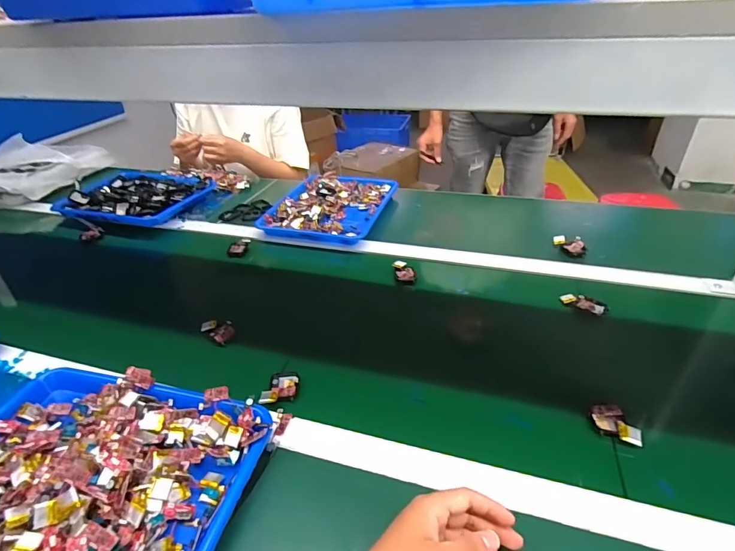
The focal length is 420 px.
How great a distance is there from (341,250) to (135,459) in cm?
50.4

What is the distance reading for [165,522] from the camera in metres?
0.393

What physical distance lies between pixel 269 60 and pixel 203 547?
0.398m

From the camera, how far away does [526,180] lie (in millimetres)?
1395

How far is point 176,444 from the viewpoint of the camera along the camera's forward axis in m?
0.452

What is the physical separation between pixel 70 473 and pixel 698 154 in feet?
9.093

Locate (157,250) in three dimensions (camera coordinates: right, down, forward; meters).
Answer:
(-0.469, -0.058, 0.924)

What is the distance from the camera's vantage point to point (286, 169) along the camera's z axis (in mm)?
1192

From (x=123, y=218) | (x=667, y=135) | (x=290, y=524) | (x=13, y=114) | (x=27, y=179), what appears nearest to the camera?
(x=290, y=524)

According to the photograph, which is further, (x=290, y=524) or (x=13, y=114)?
(x=13, y=114)

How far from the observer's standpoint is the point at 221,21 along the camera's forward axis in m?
0.262

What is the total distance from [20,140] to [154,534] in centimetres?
119.2

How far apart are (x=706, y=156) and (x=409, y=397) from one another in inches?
89.07

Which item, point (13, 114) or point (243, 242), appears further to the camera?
point (13, 114)

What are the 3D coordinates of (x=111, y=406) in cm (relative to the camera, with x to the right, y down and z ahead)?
(-30.8, 15.8, 49.9)

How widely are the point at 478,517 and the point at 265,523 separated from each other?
0.210 m

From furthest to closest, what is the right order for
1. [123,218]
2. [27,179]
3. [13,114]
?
[13,114] → [27,179] → [123,218]

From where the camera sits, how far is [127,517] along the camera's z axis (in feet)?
1.260

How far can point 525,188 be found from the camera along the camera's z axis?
141.0cm

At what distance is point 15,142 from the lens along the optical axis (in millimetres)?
1099

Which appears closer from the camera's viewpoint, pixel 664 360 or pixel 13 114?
pixel 664 360

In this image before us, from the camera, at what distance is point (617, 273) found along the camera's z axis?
0.727 m

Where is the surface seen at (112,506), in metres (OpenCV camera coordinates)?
(-0.236, 0.213, 0.384)
